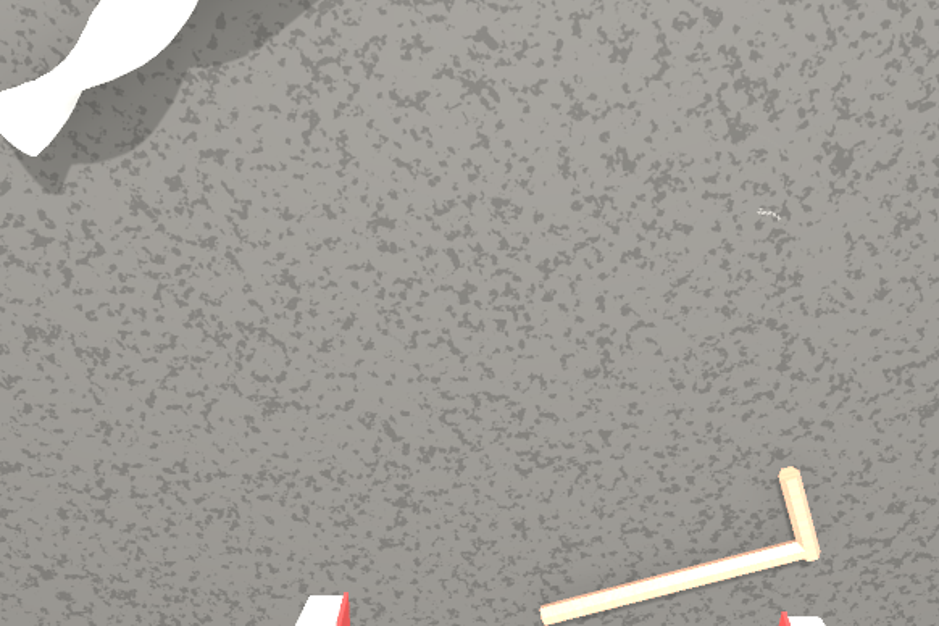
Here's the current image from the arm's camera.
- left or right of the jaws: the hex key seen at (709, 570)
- Right.
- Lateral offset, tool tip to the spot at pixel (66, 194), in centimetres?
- 9.7 centimetres left.
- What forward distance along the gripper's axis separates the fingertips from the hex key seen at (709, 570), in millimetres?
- 69 millimetres.
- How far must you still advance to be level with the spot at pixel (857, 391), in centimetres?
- 7.3 centimetres.
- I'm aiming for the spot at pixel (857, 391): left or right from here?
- Right.
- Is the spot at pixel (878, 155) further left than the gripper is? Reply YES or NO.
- NO.
